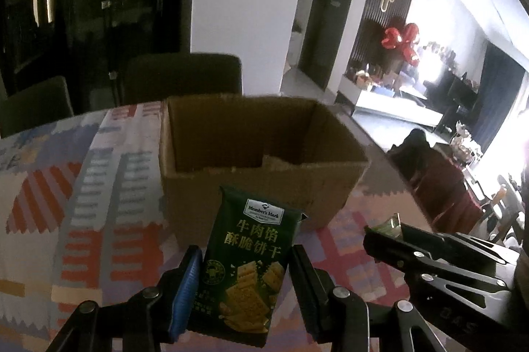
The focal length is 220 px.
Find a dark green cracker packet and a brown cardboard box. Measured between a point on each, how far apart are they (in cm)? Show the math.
Dark green cracker packet: at (252, 233), depth ≈ 11.6 cm
Brown cardboard box: at (216, 139), depth ≈ 33.8 cm
Difference in the image plane ≈ 11.6 cm
Depth difference = 33.8 − 11.6 = 22.2 cm
Distance = √(difference in the image plane² + depth difference²) = √(11.6² + 22.2²) = 25.0 cm
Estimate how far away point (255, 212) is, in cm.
11.8
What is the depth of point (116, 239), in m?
0.29
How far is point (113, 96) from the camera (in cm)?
125.8
